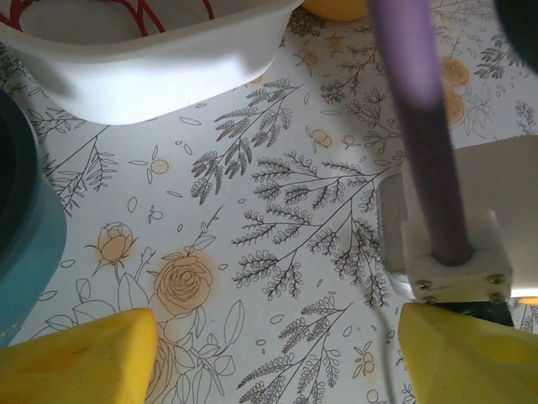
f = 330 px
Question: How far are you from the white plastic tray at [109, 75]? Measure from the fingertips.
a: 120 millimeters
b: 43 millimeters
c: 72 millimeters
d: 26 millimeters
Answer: a

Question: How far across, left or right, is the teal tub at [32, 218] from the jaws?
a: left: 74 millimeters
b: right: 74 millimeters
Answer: a

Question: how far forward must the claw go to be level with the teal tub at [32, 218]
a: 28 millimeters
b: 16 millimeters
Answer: b

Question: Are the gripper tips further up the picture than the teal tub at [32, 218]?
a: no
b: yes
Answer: a

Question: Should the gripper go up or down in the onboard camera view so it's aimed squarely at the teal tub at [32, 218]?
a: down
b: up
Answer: b

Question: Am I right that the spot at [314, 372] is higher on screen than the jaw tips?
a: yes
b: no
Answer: b

